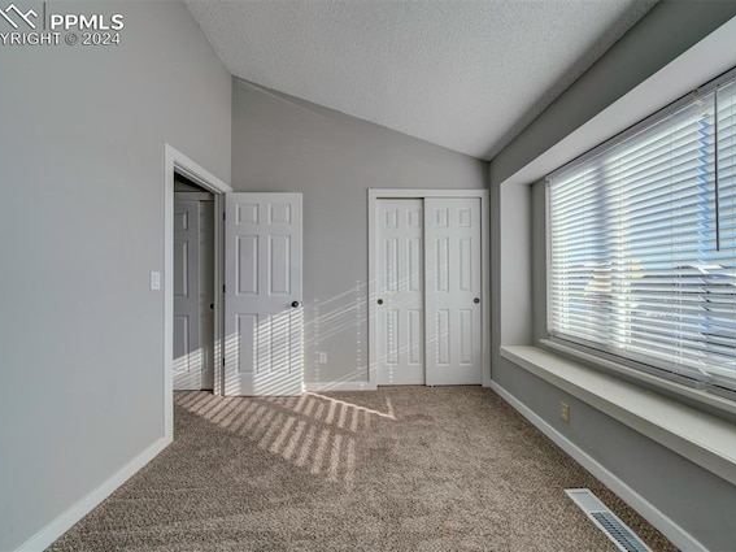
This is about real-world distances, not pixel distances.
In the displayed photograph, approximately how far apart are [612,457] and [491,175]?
2.60 metres

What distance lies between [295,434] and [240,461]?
0.44 metres

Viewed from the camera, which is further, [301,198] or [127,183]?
[301,198]

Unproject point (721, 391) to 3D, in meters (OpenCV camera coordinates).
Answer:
(1.57, 0.51, 1.45)

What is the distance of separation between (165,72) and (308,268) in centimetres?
188

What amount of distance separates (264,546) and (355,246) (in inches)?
98.1

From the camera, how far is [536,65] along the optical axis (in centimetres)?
204

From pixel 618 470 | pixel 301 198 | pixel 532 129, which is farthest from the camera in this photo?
pixel 301 198

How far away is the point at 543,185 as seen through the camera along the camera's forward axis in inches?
117

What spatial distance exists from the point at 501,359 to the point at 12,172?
3.46 meters

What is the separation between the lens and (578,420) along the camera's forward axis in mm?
2033

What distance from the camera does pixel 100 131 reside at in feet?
5.80

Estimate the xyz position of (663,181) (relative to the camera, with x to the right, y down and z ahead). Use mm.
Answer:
(1591, -509, 1758)

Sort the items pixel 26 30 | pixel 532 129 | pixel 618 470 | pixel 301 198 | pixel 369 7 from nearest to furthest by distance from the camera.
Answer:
pixel 26 30
pixel 618 470
pixel 369 7
pixel 532 129
pixel 301 198

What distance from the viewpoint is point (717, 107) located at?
4.83 ft

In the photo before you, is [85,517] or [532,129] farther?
[532,129]

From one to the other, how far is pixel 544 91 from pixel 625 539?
2.53 metres

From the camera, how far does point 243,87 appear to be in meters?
3.42

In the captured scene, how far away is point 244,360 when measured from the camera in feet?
10.7

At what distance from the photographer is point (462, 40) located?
6.73 feet

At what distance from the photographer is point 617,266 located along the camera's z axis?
82.9 inches

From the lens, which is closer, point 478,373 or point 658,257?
point 658,257

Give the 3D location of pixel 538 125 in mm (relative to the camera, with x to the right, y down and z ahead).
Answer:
(1294, -1144, 2511)
